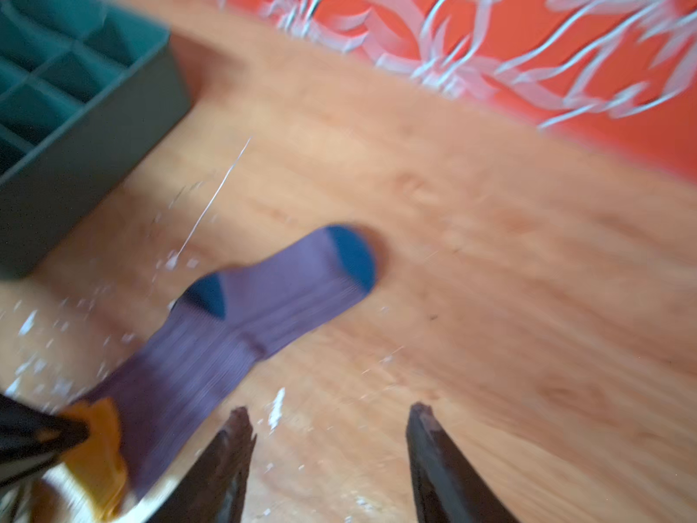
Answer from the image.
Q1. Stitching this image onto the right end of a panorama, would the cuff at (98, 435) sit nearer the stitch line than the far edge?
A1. yes

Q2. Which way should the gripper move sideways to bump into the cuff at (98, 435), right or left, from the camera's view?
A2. left

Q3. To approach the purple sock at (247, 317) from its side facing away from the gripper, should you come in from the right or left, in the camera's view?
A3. left

